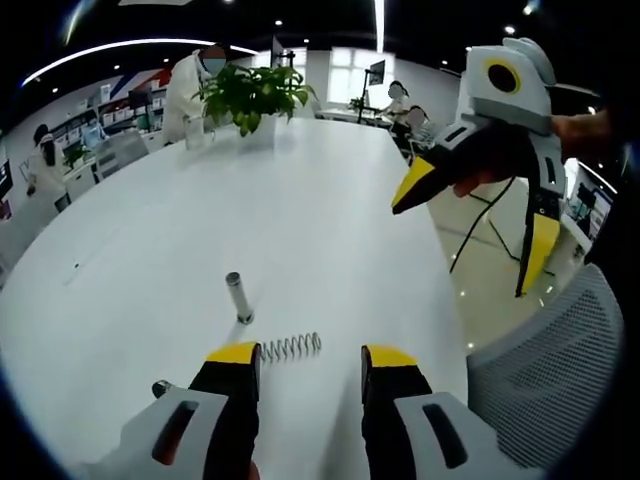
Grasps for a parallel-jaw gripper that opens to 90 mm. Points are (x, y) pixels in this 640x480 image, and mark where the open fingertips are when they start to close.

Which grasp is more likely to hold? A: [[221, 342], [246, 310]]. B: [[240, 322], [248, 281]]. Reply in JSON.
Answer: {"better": "B", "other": "finger_hits_object"}

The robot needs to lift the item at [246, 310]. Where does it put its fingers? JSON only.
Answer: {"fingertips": [[220, 304], [260, 295]]}

